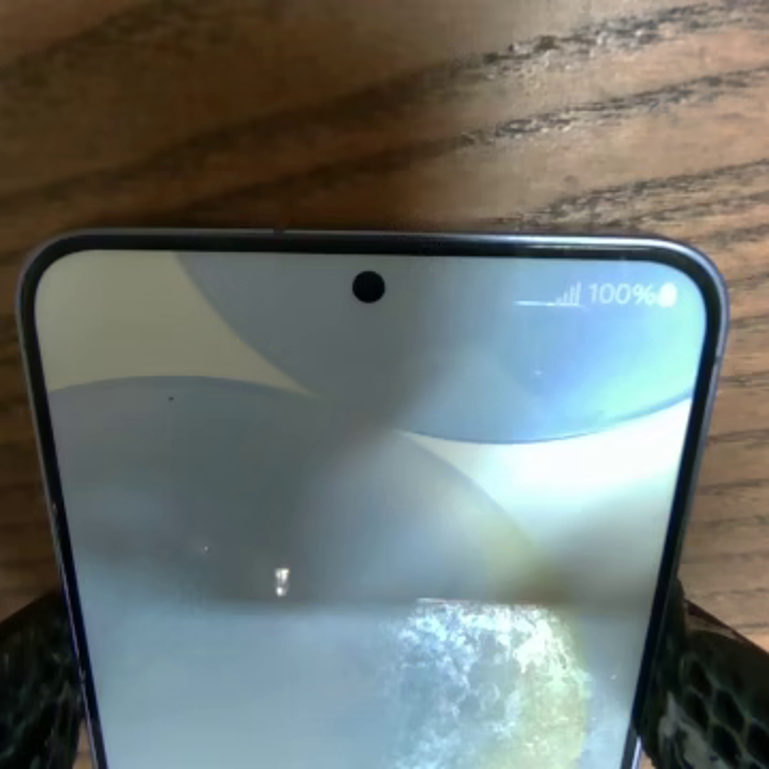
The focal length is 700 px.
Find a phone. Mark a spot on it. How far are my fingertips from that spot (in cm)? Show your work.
Where the fingertips would meet: pixel (371, 631), depth ≈ 9.5 cm
Phone: pixel (372, 419), depth ≈ 8.0 cm
Ahead = object depth - fingertip depth = 8.0 - 9.5 = -1.5 cm
Right of the fingertips ≈ 0.0 cm
Down from the fingertips ≈ -3.0 cm
Total distance = √(ahead² + right² + down²) = √((-1.5)² + 0.0² + (-3.0)²) = 3.4 cm
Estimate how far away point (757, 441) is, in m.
0.09
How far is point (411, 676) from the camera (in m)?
0.09
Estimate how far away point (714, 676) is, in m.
0.08
